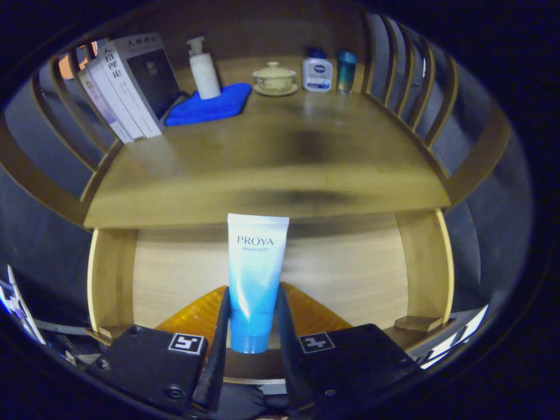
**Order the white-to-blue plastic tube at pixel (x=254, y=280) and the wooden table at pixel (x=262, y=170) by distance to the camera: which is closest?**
white-to-blue plastic tube

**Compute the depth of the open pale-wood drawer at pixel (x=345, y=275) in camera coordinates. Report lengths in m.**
0.259

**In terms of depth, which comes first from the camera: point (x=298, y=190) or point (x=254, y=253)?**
point (x=254, y=253)

